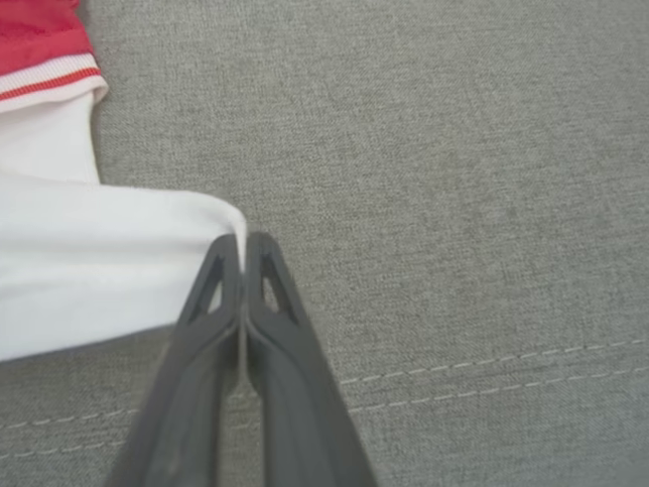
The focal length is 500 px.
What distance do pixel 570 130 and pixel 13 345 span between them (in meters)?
0.184

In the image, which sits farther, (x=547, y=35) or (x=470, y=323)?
(x=547, y=35)

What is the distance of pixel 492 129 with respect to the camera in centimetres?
17.3

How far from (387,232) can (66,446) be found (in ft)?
0.347

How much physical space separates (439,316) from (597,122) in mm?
94

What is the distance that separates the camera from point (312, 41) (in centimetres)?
18.4

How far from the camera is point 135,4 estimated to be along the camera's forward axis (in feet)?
0.605

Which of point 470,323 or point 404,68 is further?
point 404,68

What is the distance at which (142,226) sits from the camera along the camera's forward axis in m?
0.122

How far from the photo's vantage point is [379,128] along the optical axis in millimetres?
168

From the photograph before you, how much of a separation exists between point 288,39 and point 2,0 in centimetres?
10.3

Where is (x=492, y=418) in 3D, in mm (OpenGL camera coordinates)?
(46, -49, -144)

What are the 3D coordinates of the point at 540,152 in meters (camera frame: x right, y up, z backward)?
(0.071, 0.030, -0.171)

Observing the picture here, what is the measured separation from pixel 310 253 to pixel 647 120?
13.1 cm

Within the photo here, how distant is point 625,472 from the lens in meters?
0.156

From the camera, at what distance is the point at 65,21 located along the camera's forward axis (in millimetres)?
167

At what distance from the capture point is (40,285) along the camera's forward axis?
4.68 inches

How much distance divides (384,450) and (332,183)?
7.9cm

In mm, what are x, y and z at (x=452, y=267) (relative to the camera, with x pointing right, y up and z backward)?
(37, -7, -151)

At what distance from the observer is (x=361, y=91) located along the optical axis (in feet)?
0.573

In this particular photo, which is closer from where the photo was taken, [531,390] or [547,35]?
[531,390]

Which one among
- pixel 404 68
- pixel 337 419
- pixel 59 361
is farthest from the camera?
pixel 404 68

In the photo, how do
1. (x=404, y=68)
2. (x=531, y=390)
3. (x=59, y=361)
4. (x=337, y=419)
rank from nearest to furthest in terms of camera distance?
(x=337, y=419) → (x=59, y=361) → (x=531, y=390) → (x=404, y=68)
